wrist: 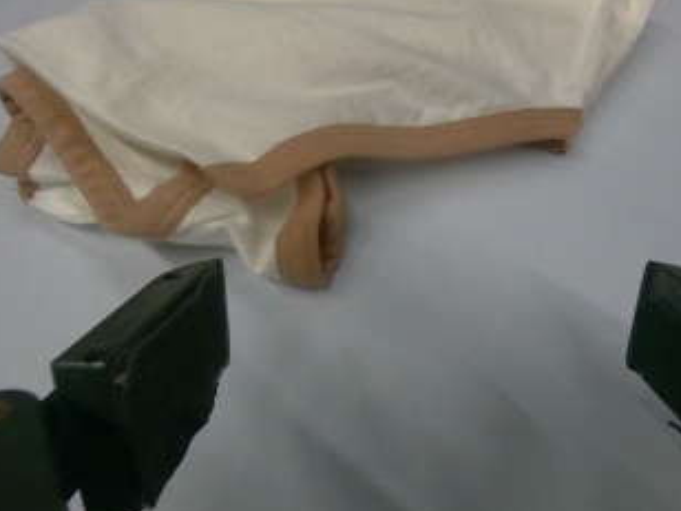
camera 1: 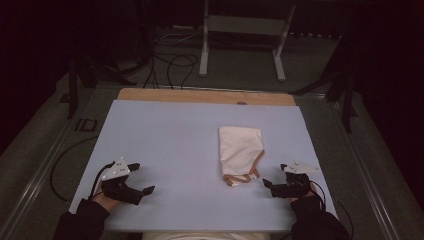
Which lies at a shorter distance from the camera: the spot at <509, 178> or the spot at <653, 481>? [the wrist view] the spot at <653, 481>
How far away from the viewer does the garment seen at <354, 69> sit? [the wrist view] 16 centimetres
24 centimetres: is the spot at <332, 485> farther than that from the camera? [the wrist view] nope
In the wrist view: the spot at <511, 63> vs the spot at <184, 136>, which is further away the spot at <511, 63>
